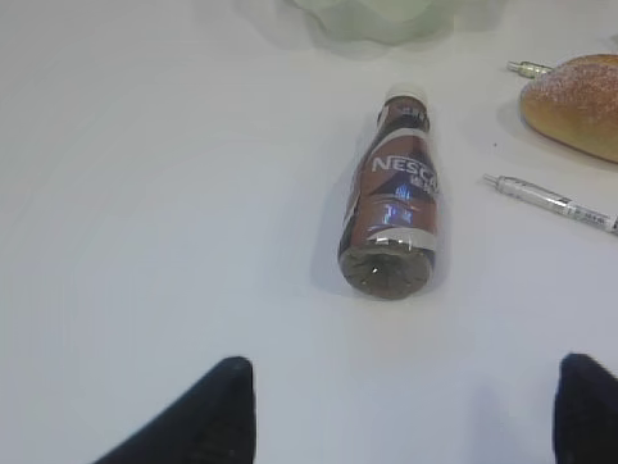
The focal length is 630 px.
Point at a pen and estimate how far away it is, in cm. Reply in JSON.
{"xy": [508, 185], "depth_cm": 44.0}
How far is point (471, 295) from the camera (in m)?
0.392
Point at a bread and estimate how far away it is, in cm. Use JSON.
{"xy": [601, 104], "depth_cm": 42.5}
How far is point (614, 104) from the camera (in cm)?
42.2
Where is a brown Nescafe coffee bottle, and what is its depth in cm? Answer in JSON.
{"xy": [390, 228], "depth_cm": 35.2}
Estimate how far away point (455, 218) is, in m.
0.431
